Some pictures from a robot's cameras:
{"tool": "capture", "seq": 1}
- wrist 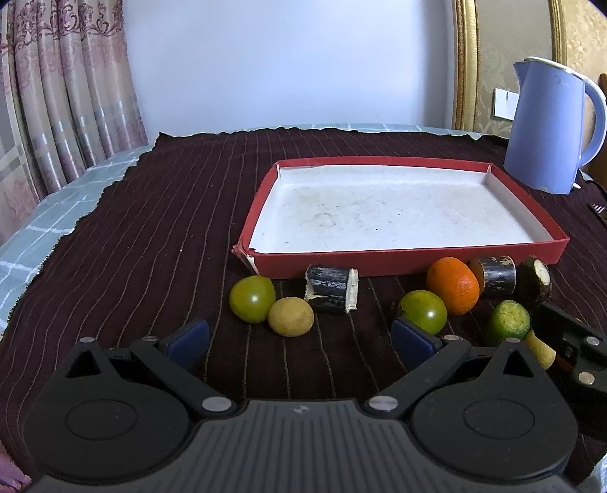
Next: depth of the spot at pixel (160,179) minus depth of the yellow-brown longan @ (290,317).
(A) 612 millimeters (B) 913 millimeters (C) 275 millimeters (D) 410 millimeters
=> C
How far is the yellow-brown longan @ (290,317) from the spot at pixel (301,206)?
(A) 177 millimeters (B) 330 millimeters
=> A
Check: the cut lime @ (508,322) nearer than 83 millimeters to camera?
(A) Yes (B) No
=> B
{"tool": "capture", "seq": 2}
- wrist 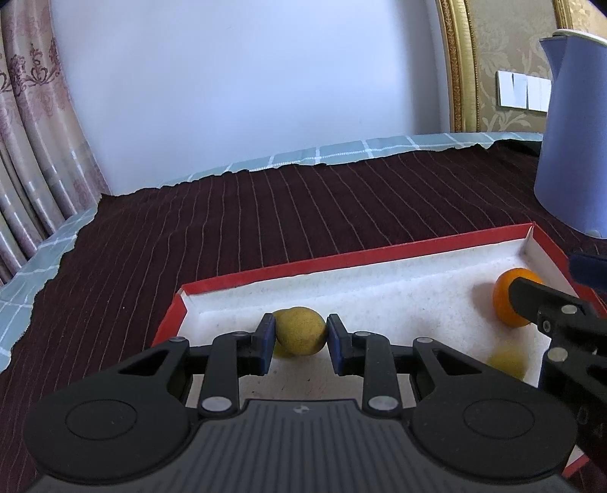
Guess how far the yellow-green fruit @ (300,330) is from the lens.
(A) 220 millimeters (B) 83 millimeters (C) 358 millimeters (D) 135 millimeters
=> D
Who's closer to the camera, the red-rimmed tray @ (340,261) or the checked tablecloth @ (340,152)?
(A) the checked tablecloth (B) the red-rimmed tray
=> B
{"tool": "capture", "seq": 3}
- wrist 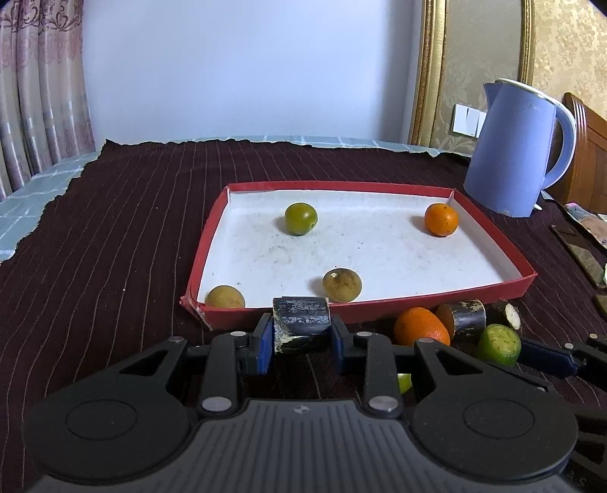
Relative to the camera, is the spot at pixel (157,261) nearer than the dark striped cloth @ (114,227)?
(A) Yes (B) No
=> A
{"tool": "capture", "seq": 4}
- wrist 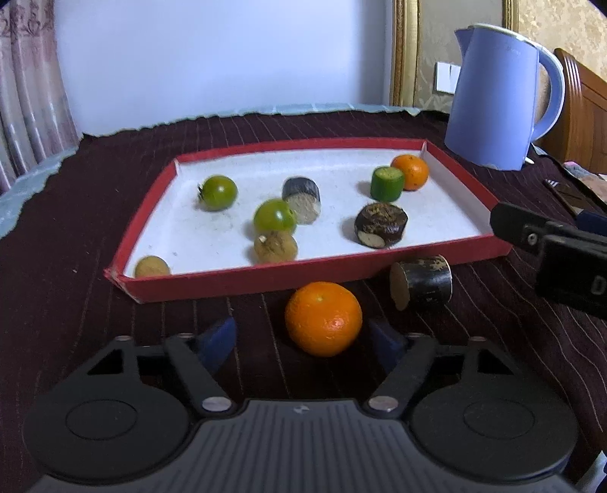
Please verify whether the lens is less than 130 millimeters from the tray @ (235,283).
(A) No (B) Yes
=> A
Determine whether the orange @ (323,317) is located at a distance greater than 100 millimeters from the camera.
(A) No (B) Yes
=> B
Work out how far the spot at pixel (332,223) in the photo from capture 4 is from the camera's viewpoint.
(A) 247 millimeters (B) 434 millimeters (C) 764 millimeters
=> A
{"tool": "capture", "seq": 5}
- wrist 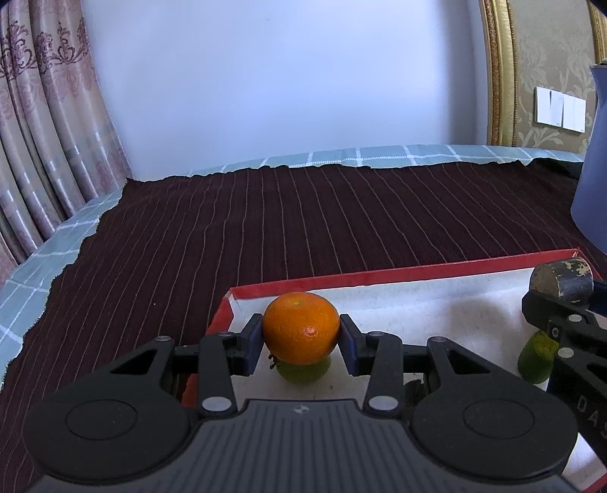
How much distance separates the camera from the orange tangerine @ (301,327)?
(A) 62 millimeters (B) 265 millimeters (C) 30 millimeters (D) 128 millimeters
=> D
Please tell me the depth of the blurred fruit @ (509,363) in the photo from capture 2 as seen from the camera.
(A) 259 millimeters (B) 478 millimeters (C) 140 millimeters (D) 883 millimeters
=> C
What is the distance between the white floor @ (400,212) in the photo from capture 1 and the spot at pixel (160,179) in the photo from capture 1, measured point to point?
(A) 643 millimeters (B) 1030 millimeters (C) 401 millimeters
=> C
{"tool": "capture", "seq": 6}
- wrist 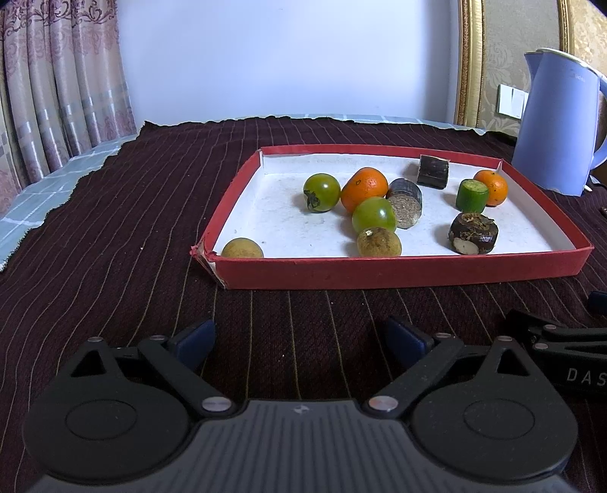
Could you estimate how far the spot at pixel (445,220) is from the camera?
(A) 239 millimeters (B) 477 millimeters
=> A
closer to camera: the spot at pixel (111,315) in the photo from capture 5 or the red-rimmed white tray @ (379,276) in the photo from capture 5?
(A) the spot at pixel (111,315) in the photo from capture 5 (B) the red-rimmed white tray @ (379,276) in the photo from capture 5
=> B
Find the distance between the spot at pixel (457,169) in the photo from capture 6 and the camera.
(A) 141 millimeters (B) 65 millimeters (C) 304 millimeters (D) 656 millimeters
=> C
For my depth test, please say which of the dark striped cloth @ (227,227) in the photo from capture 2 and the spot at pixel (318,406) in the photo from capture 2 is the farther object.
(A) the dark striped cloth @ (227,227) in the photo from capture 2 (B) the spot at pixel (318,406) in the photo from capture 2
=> A
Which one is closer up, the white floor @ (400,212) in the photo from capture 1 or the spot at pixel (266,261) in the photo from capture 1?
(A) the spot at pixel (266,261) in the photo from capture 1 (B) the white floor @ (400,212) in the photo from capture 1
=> A
